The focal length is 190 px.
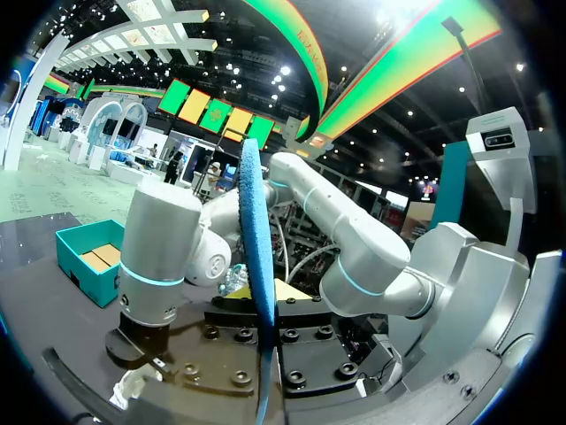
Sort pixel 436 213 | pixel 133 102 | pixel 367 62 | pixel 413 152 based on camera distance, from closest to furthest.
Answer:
pixel 436 213 < pixel 367 62 < pixel 133 102 < pixel 413 152

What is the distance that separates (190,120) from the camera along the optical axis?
6.162 metres

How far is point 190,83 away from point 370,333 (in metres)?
9.255

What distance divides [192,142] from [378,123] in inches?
268.22

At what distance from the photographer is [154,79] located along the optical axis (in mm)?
5260

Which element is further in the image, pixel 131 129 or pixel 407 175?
pixel 407 175

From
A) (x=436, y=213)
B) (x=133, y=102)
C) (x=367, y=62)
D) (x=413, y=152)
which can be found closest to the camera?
(x=436, y=213)

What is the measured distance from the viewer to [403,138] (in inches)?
200.98

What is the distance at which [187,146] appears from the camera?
6303mm

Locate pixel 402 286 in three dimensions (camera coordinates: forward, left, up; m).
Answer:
(0.302, -0.262, -0.155)

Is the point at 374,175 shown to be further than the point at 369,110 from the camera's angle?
Yes

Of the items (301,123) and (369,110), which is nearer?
(369,110)

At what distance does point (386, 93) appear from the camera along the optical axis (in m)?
3.351

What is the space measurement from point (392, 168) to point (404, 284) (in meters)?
7.736

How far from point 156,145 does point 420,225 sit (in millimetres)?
9861

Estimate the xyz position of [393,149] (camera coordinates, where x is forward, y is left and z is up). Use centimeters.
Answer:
(583.1, -441.6, 237.6)

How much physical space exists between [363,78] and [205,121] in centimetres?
577.0

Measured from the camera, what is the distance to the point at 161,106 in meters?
5.480

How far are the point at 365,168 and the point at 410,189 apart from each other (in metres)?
2.133

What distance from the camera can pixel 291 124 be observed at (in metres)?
6.602

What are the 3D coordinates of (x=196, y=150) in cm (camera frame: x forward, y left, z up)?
(643.1, 305.5, 235.8)

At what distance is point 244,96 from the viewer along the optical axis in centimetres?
658.5

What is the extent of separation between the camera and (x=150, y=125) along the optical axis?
5697 millimetres
